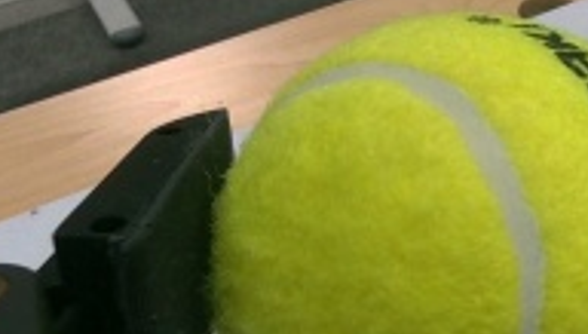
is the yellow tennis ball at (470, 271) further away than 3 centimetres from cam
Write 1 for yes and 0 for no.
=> 1
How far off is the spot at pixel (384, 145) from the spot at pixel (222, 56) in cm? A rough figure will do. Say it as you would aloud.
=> thirty-seven centimetres
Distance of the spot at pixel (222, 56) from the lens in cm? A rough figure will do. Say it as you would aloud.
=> forty-four centimetres
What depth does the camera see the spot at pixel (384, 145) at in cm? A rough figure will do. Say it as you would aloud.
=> eight centimetres
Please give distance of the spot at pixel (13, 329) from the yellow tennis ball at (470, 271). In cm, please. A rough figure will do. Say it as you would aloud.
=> five centimetres
